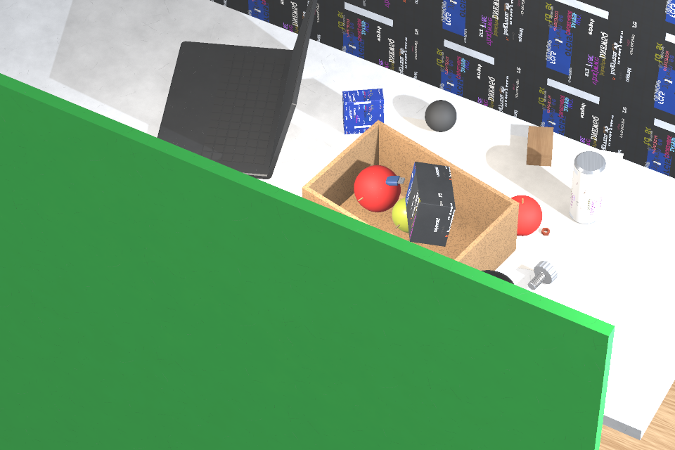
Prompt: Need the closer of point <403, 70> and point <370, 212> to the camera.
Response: point <370, 212>

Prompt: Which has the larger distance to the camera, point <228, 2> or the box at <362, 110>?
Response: point <228, 2>

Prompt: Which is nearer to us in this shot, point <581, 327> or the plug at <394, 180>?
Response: point <581, 327>

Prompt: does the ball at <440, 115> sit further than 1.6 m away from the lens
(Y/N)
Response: Y

